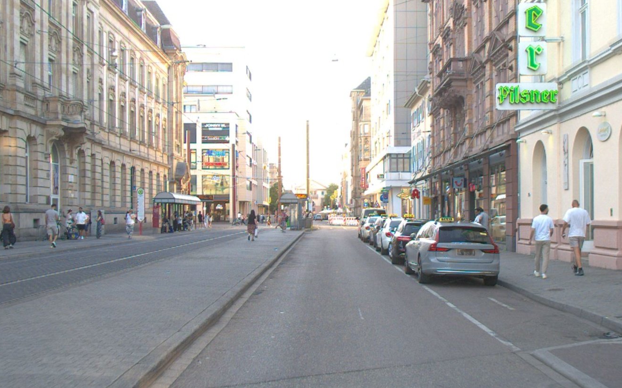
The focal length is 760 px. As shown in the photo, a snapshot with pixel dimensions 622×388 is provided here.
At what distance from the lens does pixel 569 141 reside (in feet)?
75.0

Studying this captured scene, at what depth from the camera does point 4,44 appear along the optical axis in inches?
1569

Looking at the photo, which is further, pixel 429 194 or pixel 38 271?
pixel 429 194

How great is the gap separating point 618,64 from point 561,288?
624 cm

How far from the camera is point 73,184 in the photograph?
48.4 m

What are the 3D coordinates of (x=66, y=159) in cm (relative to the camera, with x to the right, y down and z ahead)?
(-1507, -203, 4761)

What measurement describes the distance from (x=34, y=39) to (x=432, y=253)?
32.9 metres

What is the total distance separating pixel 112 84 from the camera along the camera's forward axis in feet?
202

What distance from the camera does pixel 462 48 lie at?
4069 centimetres

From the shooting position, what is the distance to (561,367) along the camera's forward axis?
7906 mm

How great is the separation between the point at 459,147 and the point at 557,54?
1780 cm

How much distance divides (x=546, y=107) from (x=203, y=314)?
1600cm

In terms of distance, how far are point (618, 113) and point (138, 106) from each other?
2220 inches

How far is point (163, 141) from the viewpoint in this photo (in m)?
80.5

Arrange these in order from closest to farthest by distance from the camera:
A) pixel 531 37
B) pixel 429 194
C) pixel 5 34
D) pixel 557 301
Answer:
pixel 557 301 < pixel 531 37 < pixel 5 34 < pixel 429 194

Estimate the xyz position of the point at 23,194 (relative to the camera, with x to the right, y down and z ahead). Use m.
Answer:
(-15.07, 0.03, 40.52)

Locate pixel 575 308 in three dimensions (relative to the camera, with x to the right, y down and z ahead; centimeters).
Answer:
(472, 196, 1344)

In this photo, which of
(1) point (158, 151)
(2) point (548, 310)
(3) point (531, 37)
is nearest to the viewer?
(2) point (548, 310)

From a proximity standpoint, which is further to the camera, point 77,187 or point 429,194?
point 429,194

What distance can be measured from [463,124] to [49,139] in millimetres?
23200

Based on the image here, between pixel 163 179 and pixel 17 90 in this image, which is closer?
pixel 17 90

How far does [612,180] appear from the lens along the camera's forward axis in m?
19.6

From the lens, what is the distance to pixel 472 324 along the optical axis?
1118 cm
